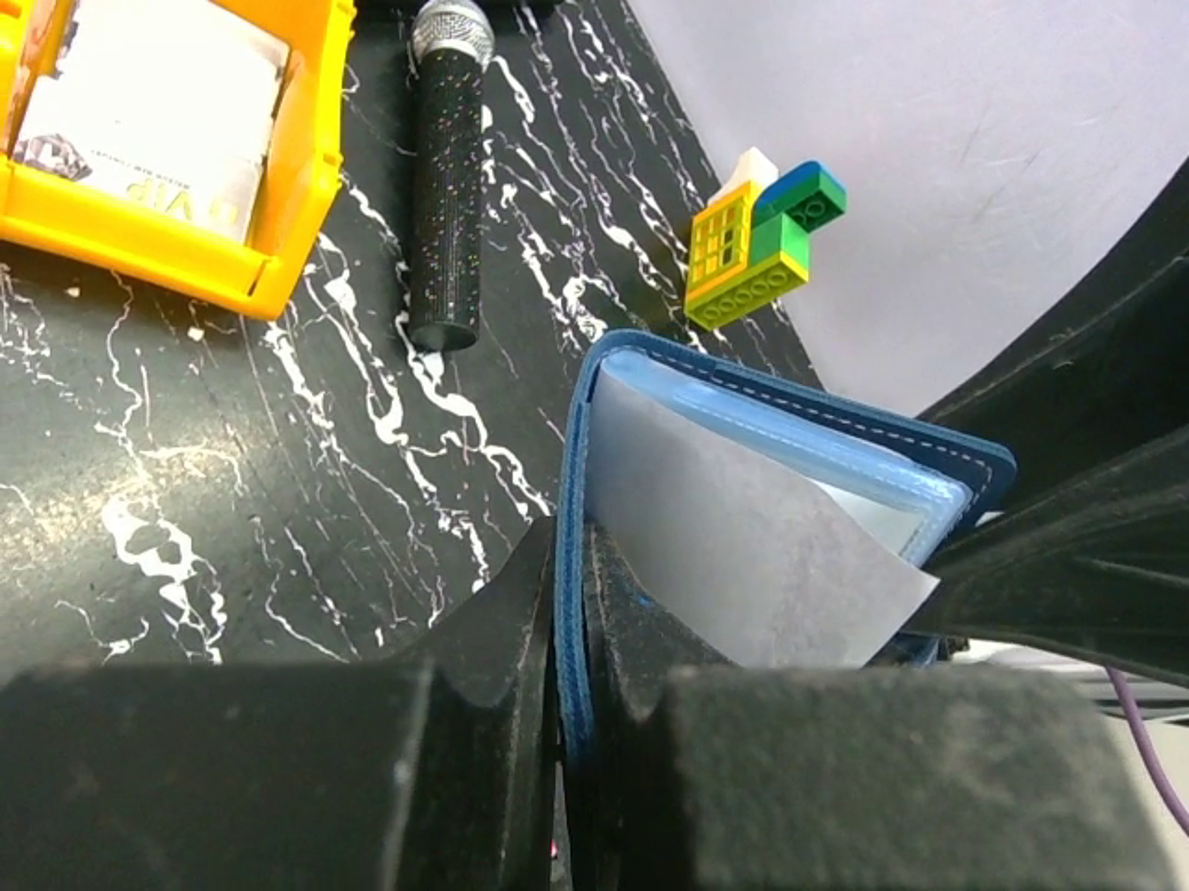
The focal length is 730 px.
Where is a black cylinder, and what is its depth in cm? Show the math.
Location: (448, 175)
Edges: (415, 198), (480, 200)
Apparent size = √((480 − 415)² + (200 − 198)²) = 65 px
Real size ≈ 3.7 cm
Distance from the camera = focal length × real size ÷ apparent size = 730 × 3.7 ÷ 65 = 41.6 cm
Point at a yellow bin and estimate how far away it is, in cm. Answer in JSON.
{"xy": [56, 214], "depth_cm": 27.2}
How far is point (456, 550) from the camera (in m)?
0.39
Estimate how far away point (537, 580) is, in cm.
10.6
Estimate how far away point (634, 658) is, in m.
0.08
